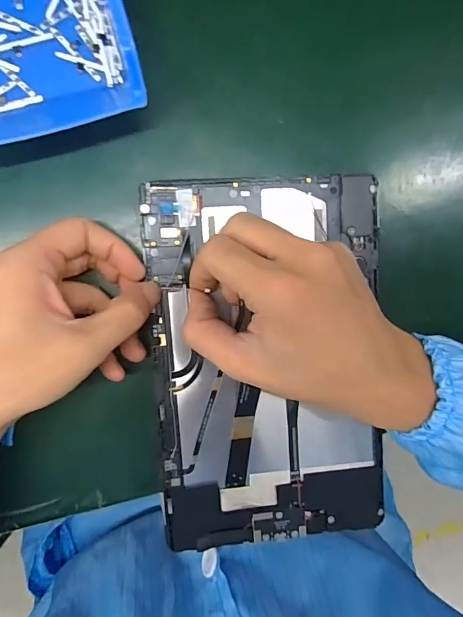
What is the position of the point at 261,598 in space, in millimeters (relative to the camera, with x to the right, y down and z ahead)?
(19, 183, 258)

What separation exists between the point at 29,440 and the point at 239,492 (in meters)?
0.145

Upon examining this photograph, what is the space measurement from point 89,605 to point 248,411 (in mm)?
183

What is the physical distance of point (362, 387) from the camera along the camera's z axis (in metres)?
0.199

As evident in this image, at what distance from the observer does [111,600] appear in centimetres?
28.6

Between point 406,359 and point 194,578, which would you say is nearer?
point 406,359

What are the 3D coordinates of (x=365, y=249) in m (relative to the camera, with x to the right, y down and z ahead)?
(0.086, -0.038, 0.263)

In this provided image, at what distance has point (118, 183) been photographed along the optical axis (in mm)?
276

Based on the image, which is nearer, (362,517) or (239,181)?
(239,181)

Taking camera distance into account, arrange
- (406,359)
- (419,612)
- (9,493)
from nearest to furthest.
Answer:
(406,359) < (419,612) < (9,493)

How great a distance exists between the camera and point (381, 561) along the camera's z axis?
0.284 metres

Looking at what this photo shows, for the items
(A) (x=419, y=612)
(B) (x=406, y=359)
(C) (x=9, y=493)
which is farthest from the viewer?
(C) (x=9, y=493)

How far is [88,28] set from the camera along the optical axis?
25.2 centimetres

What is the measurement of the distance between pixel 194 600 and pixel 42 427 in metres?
0.155

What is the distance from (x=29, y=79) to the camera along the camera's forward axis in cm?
25.4

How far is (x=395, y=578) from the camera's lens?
270 millimetres

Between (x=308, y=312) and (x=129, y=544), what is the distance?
263 millimetres

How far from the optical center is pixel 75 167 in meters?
0.268

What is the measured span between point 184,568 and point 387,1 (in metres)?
0.749

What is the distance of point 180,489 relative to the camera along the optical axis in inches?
10.67

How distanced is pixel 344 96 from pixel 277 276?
0.635m

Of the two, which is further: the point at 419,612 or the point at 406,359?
the point at 419,612

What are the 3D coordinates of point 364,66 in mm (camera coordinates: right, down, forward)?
(215, -391, 658)
